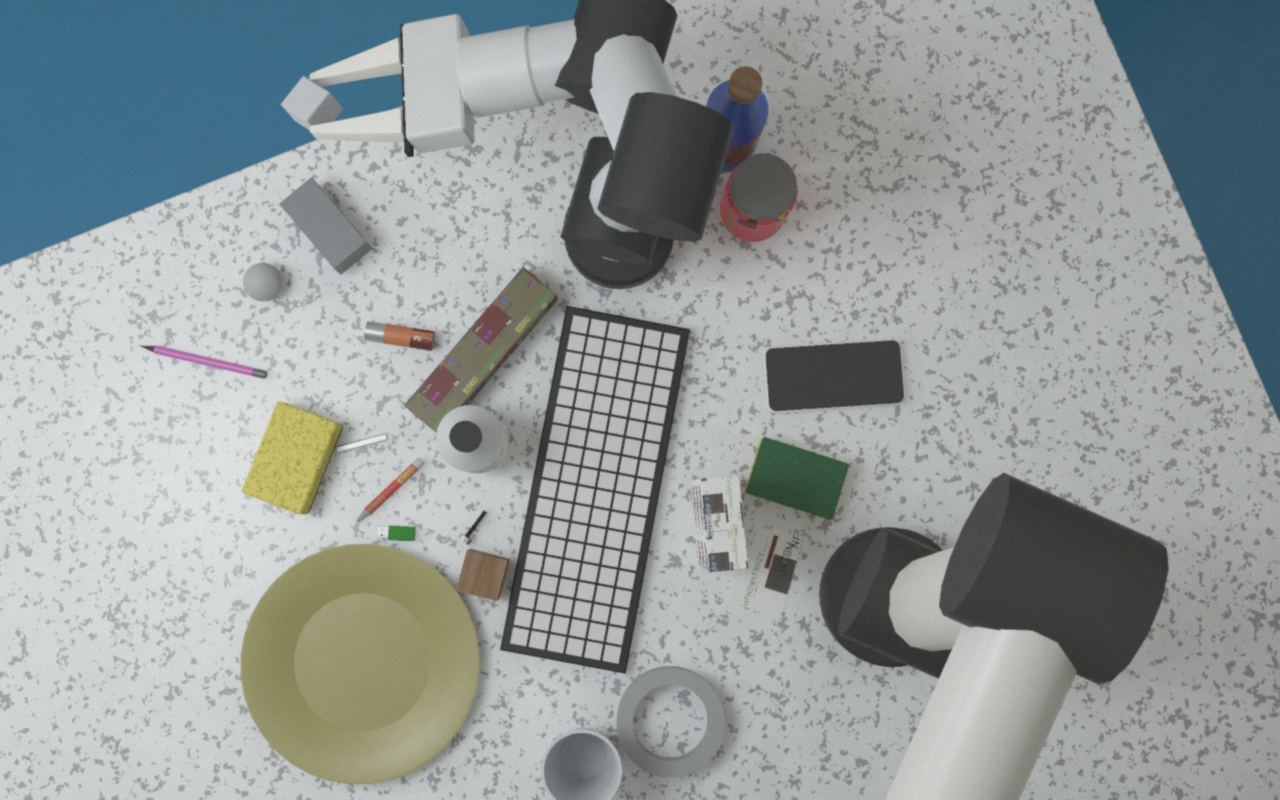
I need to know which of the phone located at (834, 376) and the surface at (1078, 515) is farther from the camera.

phone located at (834, 376)

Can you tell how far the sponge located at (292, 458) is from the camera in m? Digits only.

1.52

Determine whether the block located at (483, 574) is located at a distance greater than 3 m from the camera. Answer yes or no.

no

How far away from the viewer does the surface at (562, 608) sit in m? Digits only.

1.53

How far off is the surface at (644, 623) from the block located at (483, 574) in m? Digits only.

0.17

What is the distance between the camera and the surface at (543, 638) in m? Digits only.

1.53

